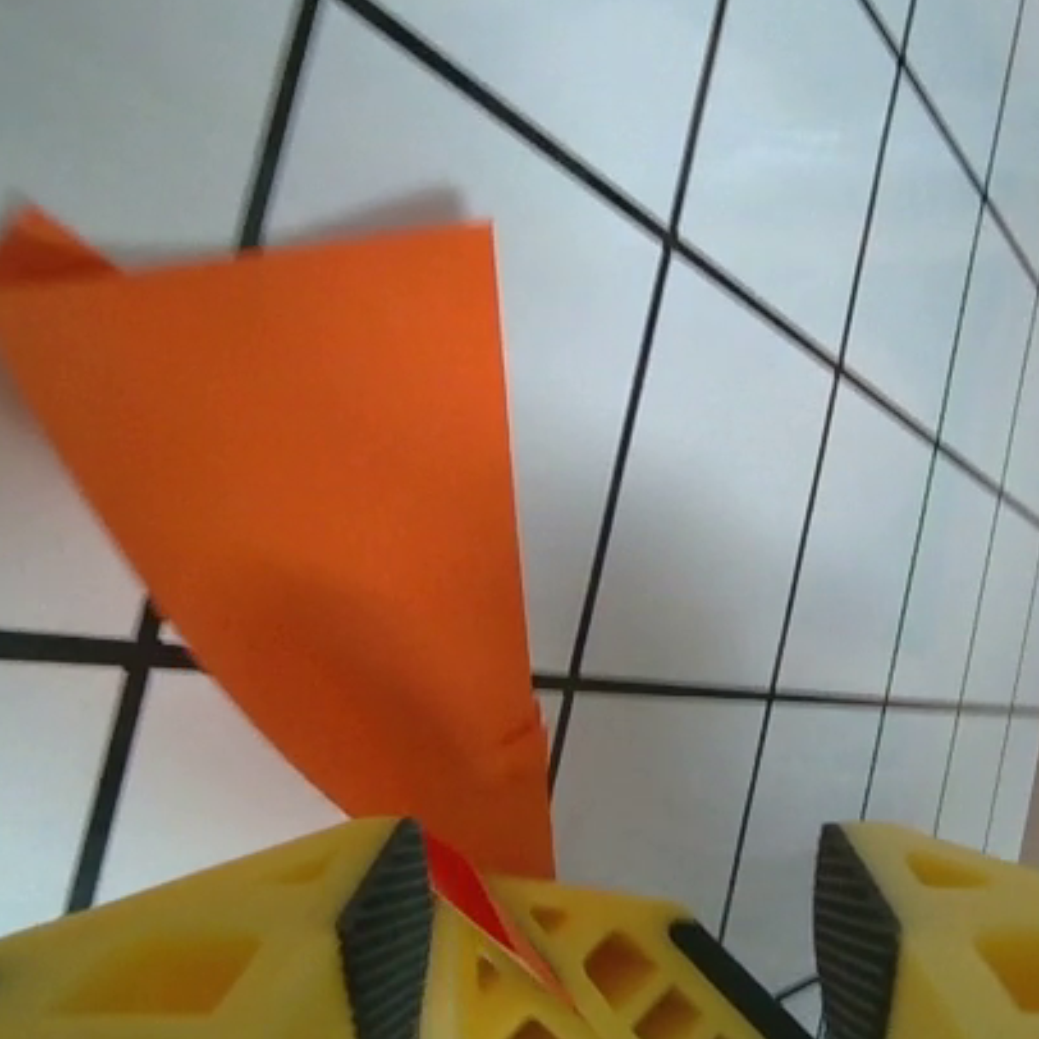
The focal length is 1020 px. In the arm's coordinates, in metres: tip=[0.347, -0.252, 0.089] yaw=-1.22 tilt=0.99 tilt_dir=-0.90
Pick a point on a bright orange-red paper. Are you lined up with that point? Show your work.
Bright orange-red paper: pixel (280, 420)
Going straight down, the gripper lands at: (145, 680)
Offset right in the image ≈ 0.023 m
Offset up in the image ≈ 0.034 m
Image right, in the arm's axes = (cos(yaw), sin(yaw)) = (cos(-1.22), sin(-1.22)) = (0.344, -0.939)
Image up, in the arm's axes = (-sin(yaw), cos(yaw)) = (0.939, 0.344)
Move = offset right × image right + offset up × image up = 0.023 × (0.344, -0.939) + 0.034 × (0.939, 0.344) = (0.040, -0.010) m
New position = tip + move = (0.347, -0.252) + (0.040, -0.010) = (0.387, -0.262) m
Distance to move = √(0.040² + (-0.010)²) = 0.041 m
Lined up (within 0.02 m)? 0.041 ≥ 0.02, so no
